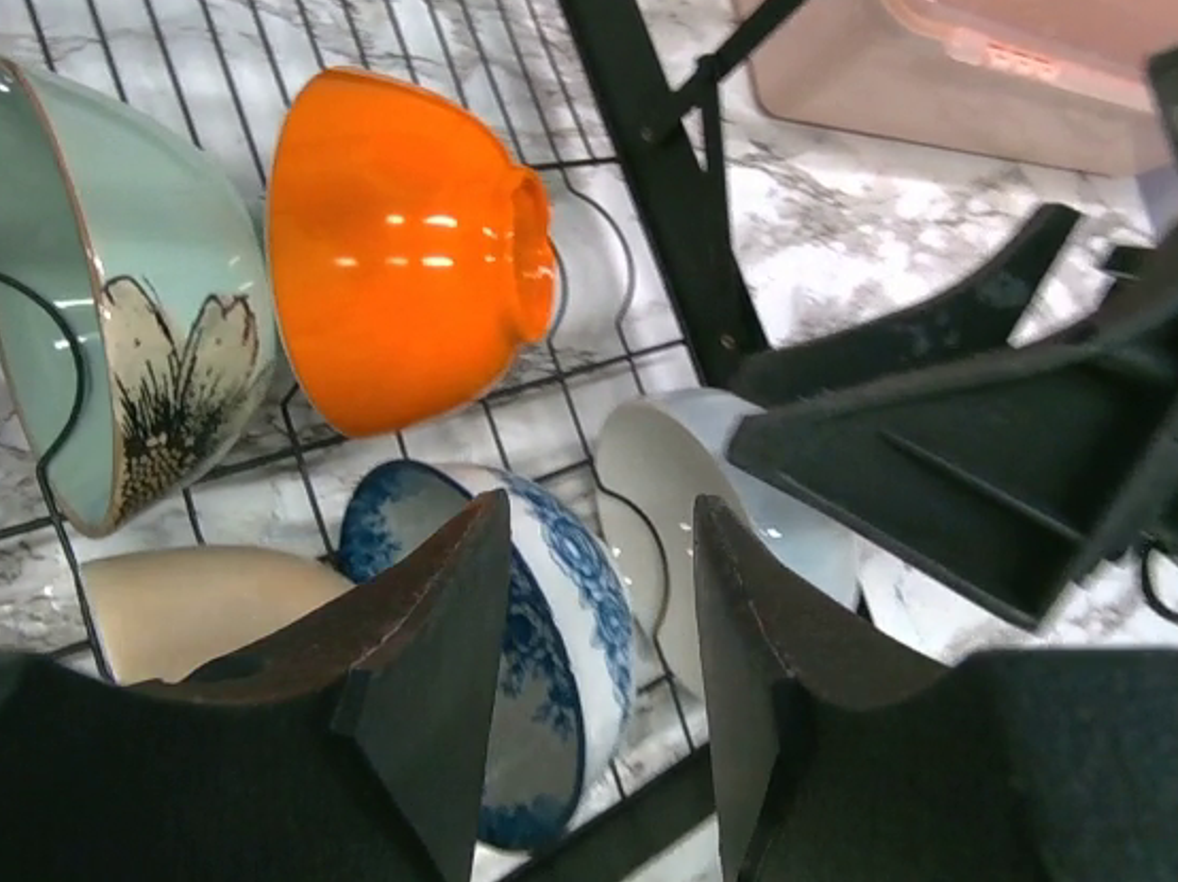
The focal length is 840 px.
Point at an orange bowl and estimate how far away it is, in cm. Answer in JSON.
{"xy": [411, 260], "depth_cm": 22.6}
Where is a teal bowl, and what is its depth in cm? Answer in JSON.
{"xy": [101, 211], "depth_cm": 17.2}
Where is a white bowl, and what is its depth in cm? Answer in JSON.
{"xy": [662, 445], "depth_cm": 31.1}
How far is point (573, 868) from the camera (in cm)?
28.0
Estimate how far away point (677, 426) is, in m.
0.29
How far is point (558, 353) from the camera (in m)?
0.37
